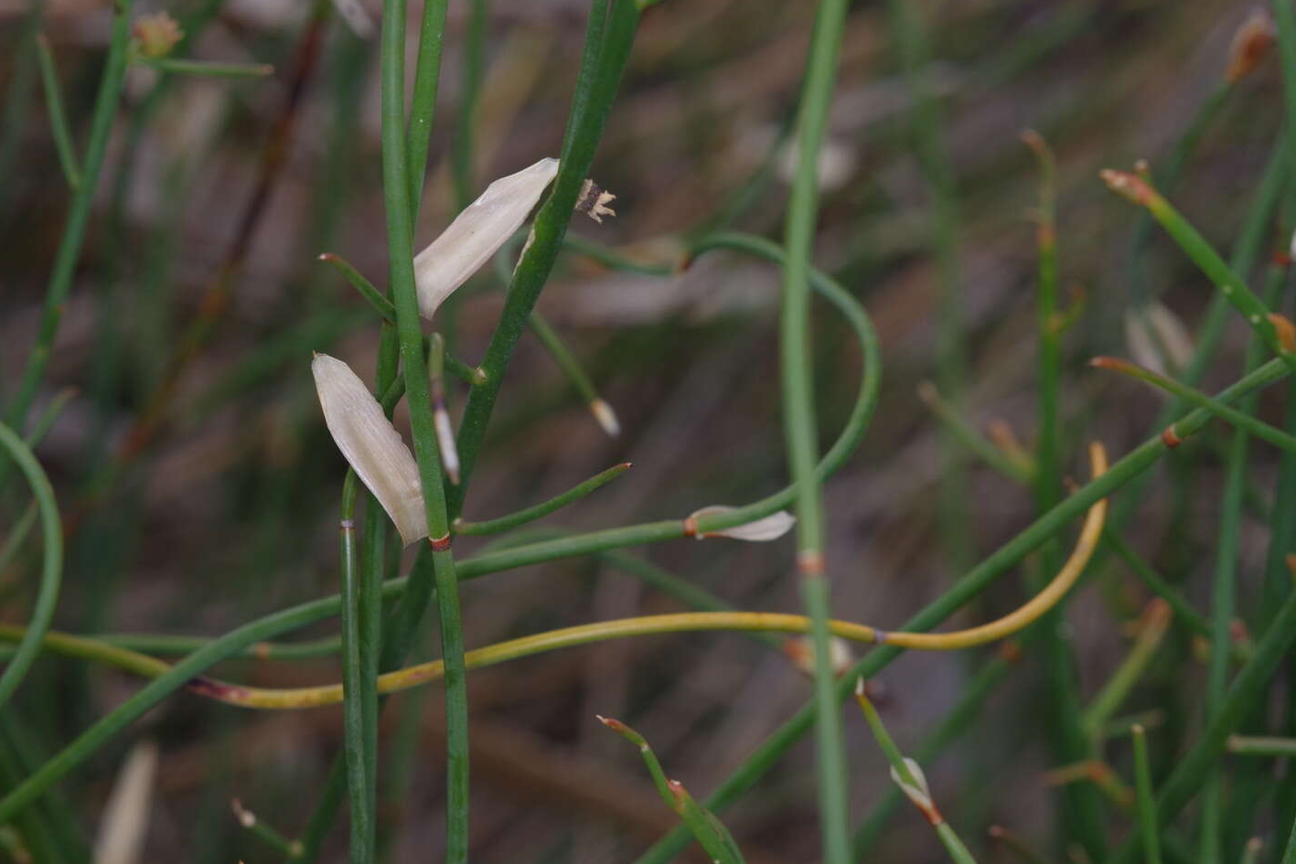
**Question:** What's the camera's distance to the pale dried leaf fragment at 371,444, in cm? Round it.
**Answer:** 13

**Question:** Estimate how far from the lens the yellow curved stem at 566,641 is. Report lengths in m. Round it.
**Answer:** 0.14

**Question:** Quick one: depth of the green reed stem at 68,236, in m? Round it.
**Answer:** 0.16

